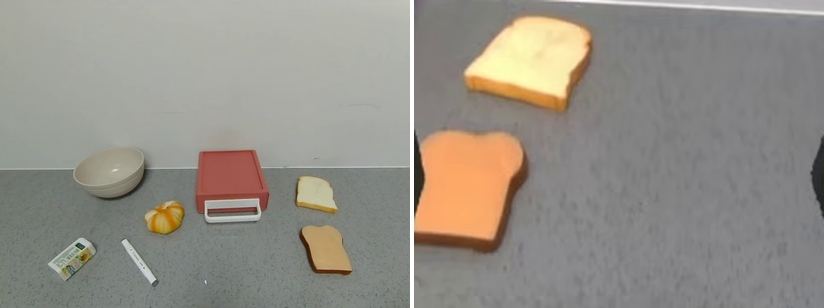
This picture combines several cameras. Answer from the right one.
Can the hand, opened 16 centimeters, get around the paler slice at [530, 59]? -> Yep
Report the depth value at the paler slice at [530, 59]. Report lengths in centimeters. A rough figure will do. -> 51 centimeters
